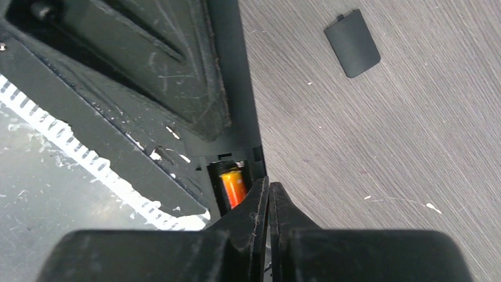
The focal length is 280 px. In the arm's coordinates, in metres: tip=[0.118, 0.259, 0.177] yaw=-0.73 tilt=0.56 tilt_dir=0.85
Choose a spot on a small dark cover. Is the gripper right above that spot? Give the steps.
Small dark cover: at (348, 33)
Spot straight below the gripper: (271, 122)
Error right in the image ~ 0.075 m
Error up in the image ~ 0.091 m
Image right, in the arm's axes = (cos(yaw), sin(yaw)) = (cos(-0.73), sin(-0.73)) = (0.745, -0.667)
Image up, in the arm's axes = (-sin(yaw), cos(yaw)) = (0.667, 0.745)
Move = error right * image right + error up * image up = 0.075 * (0.745, -0.667) + 0.091 * (0.667, 0.745) = (0.117, 0.018) m
Target = tip + move = (0.118, 0.259) + (0.117, 0.018) = (0.235, 0.277) m
Length of the move = sqrt(0.117**2 + 0.018**2) = 0.118 m
Lined up (within 0.02 m)? 0.118 >= 0.02, so no
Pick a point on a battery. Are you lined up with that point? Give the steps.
Battery: at (231, 178)
Spot straight below the gripper: (271, 122)
Error right in the image ~ -0.020 m
Error up in the image ~ 0.005 m, after correcting for the viewing angle (in raw pixels, the point is below the landing spot)
Image right, in the arm's axes = (cos(yaw), sin(yaw)) = (cos(-0.73), sin(-0.73)) = (0.745, -0.667)
Image up, in the arm's axes = (-sin(yaw), cos(yaw)) = (0.667, 0.745)
Move = error right * image right + error up * image up = -0.020 * (0.745, -0.667) + 0.005 * (0.667, 0.745) = (-0.012, 0.017) m
Target = tip + move = (0.118, 0.259) + (-0.012, 0.017) = (0.106, 0.276) m
Length of the move = sqrt((-0.012)**2 + 0.017**2) = 0.021 m
Lined up (within 0.02 m)? 0.021 >= 0.02, so no
